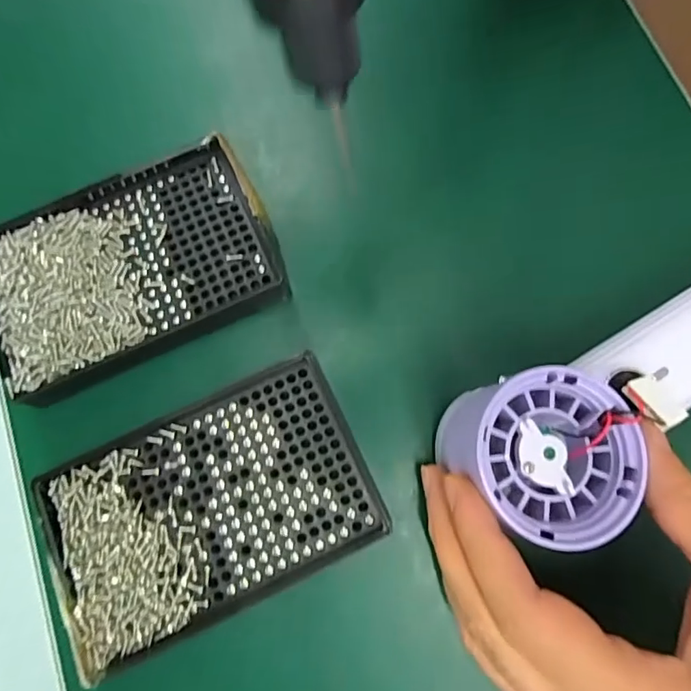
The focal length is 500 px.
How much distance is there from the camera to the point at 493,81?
31.6 centimetres

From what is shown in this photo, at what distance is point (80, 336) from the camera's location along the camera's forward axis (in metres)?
0.241

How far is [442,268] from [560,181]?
101mm

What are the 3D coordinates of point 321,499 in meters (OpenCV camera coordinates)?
(-0.010, 0.068, 0.228)

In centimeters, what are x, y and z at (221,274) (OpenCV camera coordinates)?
(-6.1, -3.5, 24.8)

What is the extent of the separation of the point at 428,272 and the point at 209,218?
18.6 cm

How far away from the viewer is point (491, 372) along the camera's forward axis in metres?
0.382

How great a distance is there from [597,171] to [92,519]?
356mm

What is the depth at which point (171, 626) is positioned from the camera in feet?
0.717

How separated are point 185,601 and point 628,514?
0.588ft

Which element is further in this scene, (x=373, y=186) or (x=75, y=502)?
(x=373, y=186)

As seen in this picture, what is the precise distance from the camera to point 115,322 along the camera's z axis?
244mm

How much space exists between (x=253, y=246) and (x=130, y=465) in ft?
0.383

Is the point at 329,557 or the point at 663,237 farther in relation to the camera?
the point at 663,237

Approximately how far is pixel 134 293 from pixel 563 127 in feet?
0.944

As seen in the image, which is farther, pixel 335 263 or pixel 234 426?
pixel 335 263

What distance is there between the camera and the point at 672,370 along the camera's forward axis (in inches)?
8.06

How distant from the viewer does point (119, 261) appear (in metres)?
0.250

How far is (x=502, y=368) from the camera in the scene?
380 millimetres

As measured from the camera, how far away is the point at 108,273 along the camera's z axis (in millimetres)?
249

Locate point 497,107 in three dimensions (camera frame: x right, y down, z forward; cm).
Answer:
(10.1, -15.8, 32.5)
